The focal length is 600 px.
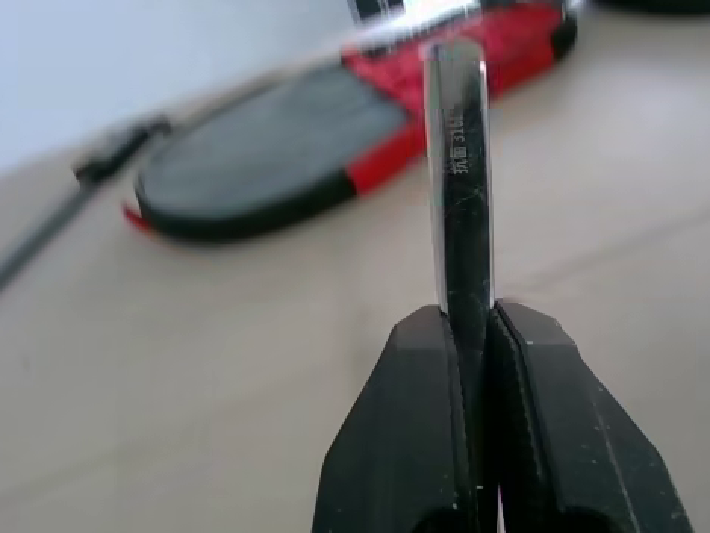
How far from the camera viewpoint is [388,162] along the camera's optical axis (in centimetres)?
26.4

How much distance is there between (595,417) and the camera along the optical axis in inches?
2.54

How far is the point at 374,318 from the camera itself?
0.19 m

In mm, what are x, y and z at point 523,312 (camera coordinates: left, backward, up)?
(-27, -93, -7)

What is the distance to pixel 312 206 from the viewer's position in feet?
0.85

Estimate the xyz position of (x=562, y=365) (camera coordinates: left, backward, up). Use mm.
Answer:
(-26, -73, -13)

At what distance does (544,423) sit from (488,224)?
0.04 metres

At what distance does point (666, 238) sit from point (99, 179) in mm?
357

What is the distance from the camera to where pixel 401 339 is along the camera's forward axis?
0.264 ft

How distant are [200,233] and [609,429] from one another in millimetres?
237

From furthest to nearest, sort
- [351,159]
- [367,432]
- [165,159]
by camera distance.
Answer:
1. [165,159]
2. [351,159]
3. [367,432]

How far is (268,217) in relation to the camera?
263 millimetres

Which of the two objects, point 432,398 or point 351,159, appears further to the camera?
point 351,159

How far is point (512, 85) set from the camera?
0.30 metres

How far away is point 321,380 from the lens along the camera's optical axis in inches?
6.89

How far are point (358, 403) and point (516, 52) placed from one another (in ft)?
0.89

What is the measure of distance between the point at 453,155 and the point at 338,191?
164 millimetres

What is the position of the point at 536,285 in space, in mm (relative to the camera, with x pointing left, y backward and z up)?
(-54, -173, -6)

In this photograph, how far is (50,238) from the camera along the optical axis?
1.149 feet

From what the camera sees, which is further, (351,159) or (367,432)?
(351,159)

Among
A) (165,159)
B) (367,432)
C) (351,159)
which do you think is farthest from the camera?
(165,159)
